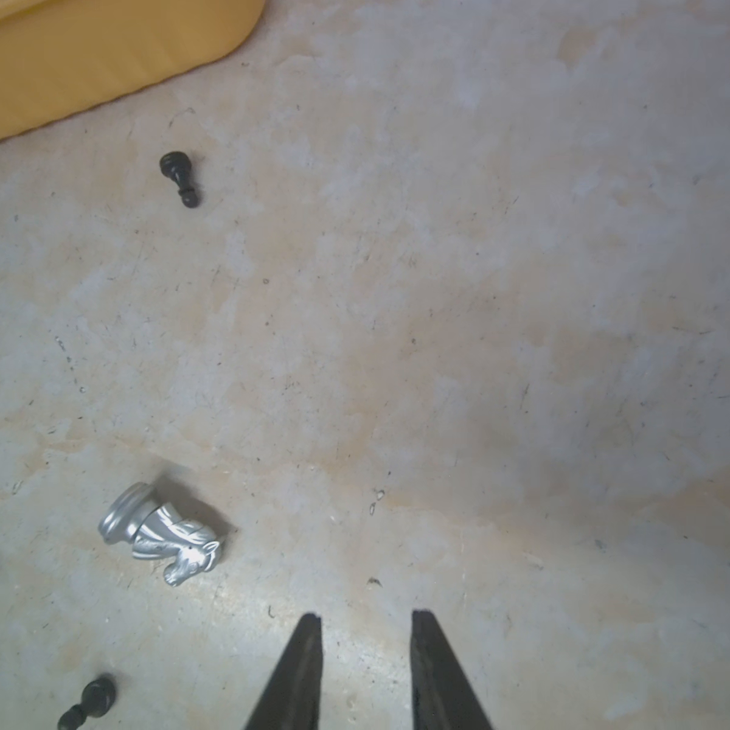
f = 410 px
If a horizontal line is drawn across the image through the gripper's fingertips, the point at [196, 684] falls below it.
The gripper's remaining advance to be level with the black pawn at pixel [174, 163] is 168 millimeters.
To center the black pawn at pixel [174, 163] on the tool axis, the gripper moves 100 millimeters to the left and 87 millimeters up.
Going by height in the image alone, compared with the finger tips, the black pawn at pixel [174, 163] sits higher.
